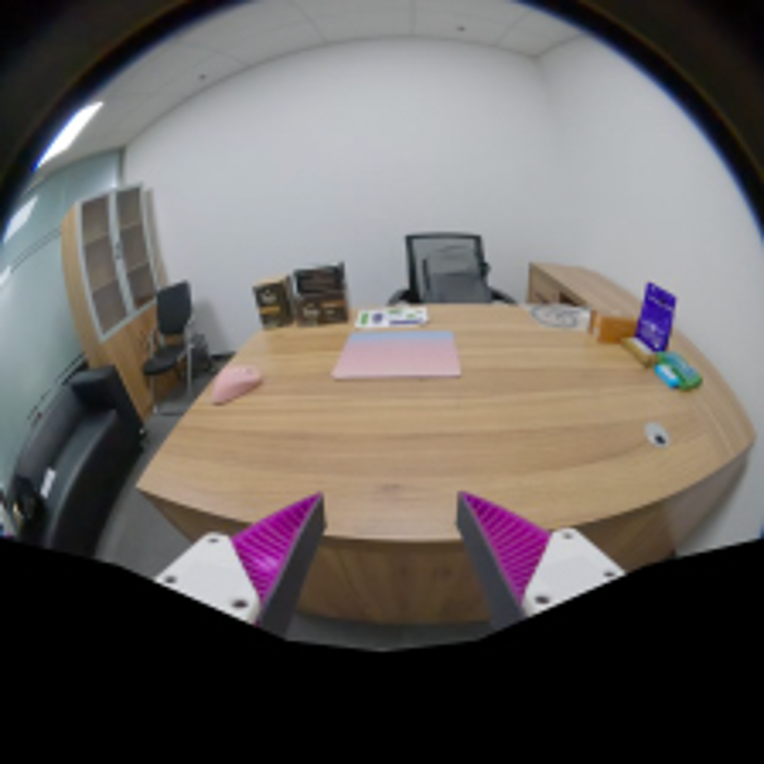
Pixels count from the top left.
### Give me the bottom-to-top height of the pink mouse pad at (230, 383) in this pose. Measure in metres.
Roughly 0.032 meters

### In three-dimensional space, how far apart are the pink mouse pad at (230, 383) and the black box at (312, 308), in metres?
Roughly 0.359 meters

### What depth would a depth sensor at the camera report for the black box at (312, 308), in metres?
Roughly 0.837 meters

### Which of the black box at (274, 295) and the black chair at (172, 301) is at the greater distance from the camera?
The black chair

